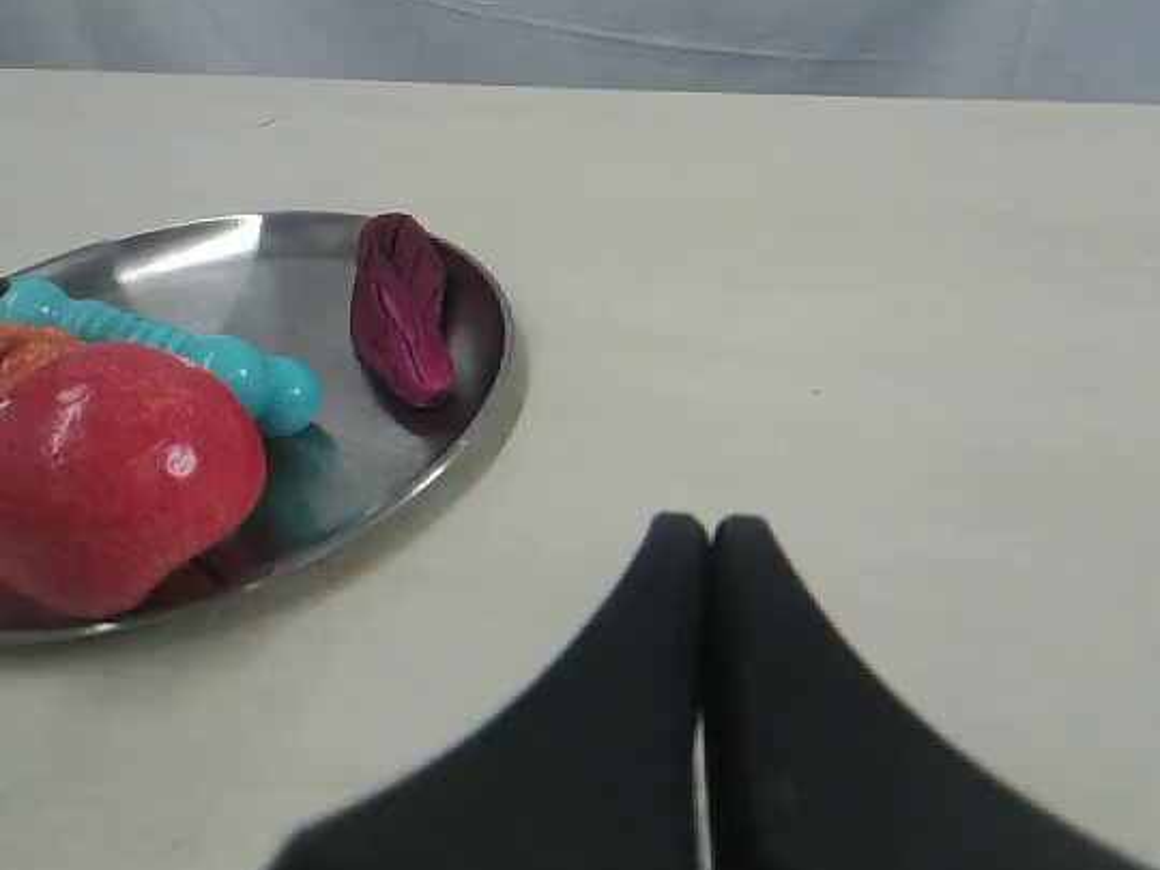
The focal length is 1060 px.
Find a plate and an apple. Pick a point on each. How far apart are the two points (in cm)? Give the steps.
Plate: at (261, 278), depth ~ 50.3 cm
Apple: at (132, 454), depth ~ 32.2 cm
Offset across the image ~ 7.0 cm
Depth offset = 50.3 - 32.2 = 18.1 cm
Distance = sqrt(offset across the image**2 + depth offset**2) = sqrt(7.0**2 + 18.1**2) = 19.4 cm
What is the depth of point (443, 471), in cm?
39.2
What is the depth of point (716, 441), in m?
0.400
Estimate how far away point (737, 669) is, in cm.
8.7
